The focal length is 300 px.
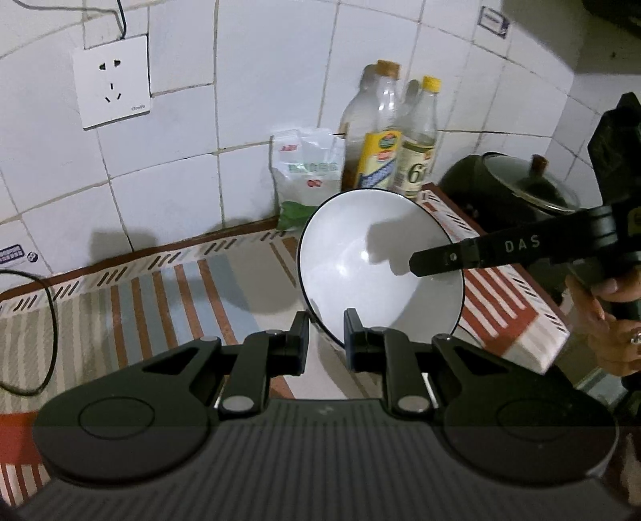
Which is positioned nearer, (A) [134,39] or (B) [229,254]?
(A) [134,39]

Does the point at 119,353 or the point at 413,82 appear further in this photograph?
the point at 413,82

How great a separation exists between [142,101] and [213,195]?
177 millimetres

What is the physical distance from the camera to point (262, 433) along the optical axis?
0.162 feet

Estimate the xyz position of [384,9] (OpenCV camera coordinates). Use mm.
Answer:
(88, -335, 317)

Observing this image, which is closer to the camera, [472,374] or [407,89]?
[472,374]

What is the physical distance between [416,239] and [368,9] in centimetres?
33.1

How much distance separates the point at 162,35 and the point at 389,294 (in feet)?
1.116

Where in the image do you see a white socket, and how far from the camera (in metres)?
[114,92], 0.233 metres

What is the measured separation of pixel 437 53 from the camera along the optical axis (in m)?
0.409

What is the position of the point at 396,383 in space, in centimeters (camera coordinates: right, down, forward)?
(1.8, 3.4, 6.7)

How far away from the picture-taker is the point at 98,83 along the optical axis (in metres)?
0.215

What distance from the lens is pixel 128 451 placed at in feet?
0.124

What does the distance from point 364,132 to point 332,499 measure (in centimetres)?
42.7

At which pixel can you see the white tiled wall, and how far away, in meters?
(261, 80), 0.325 meters

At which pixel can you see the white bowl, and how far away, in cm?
(372, 261), 21.7 cm

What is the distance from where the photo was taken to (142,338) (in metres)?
0.298

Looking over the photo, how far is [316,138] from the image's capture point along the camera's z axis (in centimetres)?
41.9

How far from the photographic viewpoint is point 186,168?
355 mm

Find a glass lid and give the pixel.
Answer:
(517, 188)

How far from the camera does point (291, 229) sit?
1.522 ft
